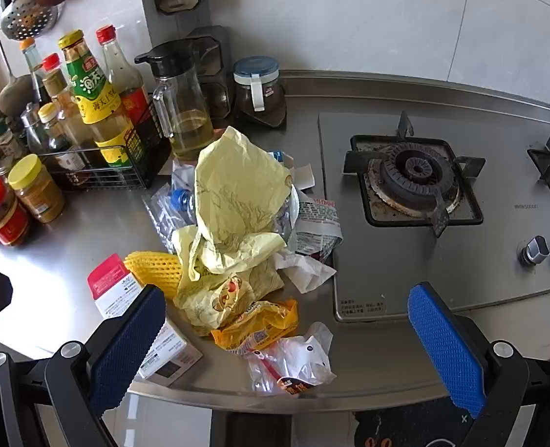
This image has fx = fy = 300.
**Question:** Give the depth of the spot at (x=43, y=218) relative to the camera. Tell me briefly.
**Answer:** Depth: 41.6cm.

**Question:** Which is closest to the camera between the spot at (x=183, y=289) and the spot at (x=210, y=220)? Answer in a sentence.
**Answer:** The spot at (x=210, y=220) is the nearer one.

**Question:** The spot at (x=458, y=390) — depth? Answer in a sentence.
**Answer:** That's 6.5cm.

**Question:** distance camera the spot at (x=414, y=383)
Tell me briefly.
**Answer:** Maybe 26.7cm.

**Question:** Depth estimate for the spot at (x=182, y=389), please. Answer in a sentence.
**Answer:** I'd say 28.1cm.

